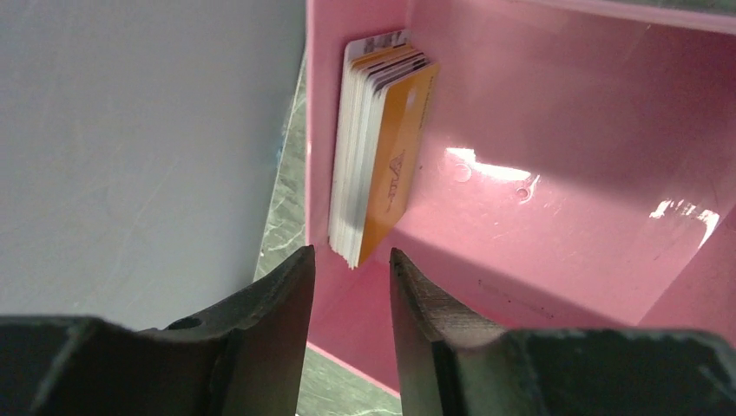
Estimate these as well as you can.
The camera is separated from the spot at (128, 159) by 17.9cm.
The camera is separated from the spot at (245, 315) by 8.1cm.
The camera is separated from the spot at (52, 243) by 17.0cm.
